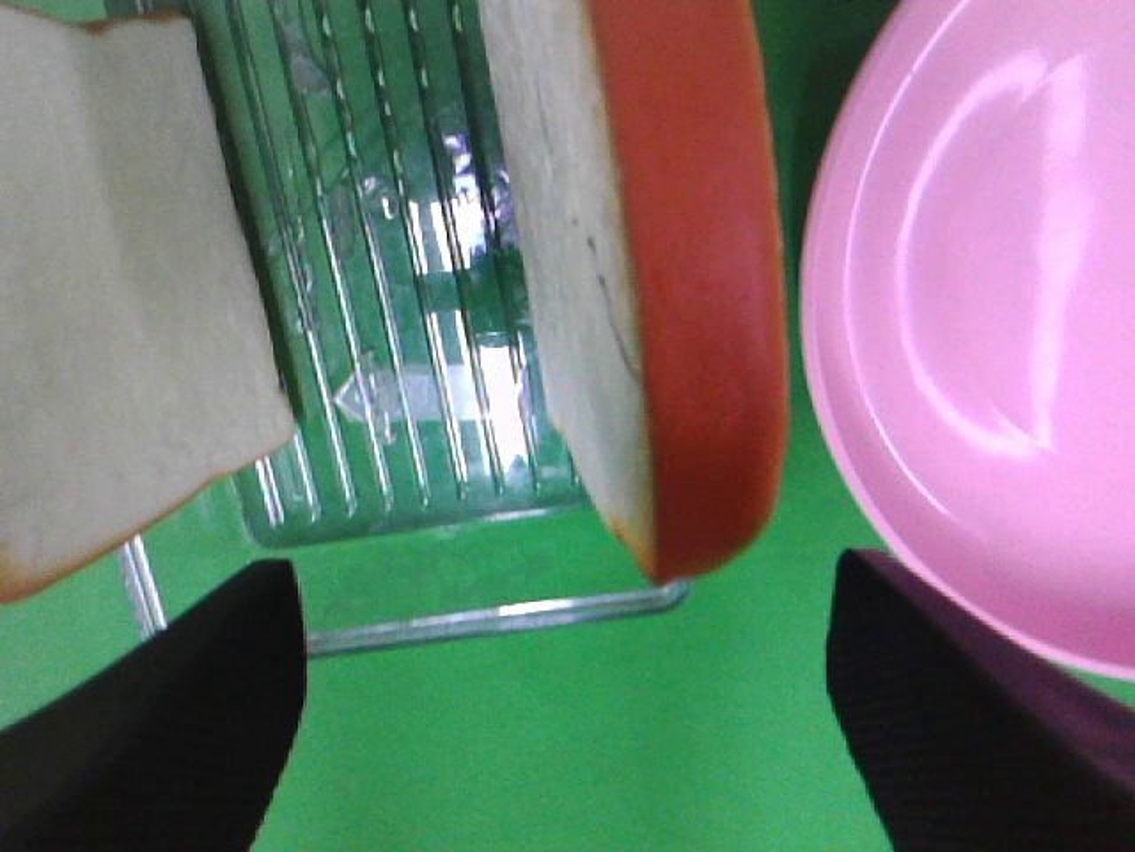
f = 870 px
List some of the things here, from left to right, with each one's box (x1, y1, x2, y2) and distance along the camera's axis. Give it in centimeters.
- bread slice: [0, 5, 294, 600]; 18.3 cm
- green tray: [106, 0, 685, 653]; 22.9 cm
- bread slice: [481, 0, 787, 580]; 9.6 cm
- pink plate: [803, 0, 1135, 678]; 22.6 cm

